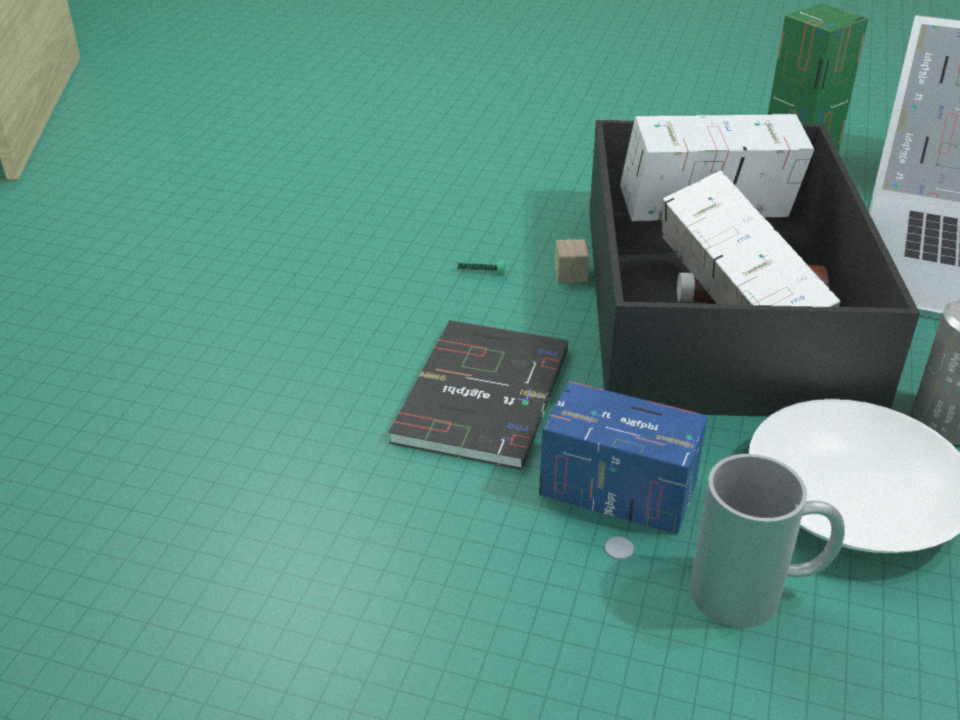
Between the bowl at (868, 472) and the mug at (754, 546), the one lying at greater depth is the bowl.
The distance from the camera to the spot at (694, 247) is 41.4 in.
The range from the camera to the box at (818, 66) is 49.7 in.
In this image, the depth of the spot at (894, 672) is roughly 30.0 in.
The depth of the coin at (619, 548) is 33.6 in.
From where the picture was taken, the spot at (33, 586) is about 32.4 in away.
In camera coordinates, the spot at (649, 253) has a depth of 47.7 in.
The distance between the lens and the spot at (828, 531) is 34.0 in.
